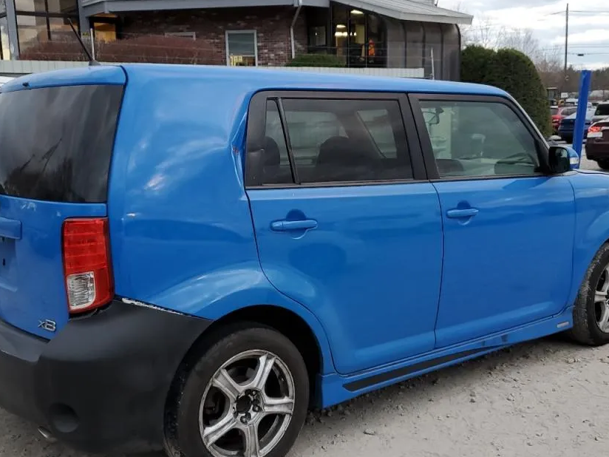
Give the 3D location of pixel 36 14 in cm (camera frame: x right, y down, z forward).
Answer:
(-885, -705, 2486)

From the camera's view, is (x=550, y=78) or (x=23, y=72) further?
(x=550, y=78)

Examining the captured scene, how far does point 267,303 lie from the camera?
3148mm

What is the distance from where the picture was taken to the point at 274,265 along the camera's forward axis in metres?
3.20

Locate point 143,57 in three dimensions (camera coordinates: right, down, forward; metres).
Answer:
(-3.44, -3.65, 16.03)

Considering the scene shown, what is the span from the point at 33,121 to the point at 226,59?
863 inches

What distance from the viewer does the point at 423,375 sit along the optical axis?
174 inches

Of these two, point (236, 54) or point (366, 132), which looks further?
point (236, 54)

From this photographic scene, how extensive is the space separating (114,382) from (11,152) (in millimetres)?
1152

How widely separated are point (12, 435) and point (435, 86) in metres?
2.92

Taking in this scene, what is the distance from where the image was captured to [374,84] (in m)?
3.78

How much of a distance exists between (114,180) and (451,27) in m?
25.0

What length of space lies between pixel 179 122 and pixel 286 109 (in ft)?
1.86

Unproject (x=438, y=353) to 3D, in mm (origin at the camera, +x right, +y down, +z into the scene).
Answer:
(730, 677, 3956)

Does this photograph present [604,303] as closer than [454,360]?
No

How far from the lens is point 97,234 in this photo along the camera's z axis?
281 cm

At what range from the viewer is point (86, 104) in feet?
9.72

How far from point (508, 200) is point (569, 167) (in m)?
0.64

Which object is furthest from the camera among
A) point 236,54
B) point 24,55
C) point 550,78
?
point 550,78

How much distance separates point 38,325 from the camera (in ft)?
9.91

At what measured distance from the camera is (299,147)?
3.41 metres

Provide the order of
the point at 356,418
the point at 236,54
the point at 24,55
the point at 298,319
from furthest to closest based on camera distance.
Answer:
1. the point at 236,54
2. the point at 24,55
3. the point at 356,418
4. the point at 298,319

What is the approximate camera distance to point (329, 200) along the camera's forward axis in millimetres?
3425
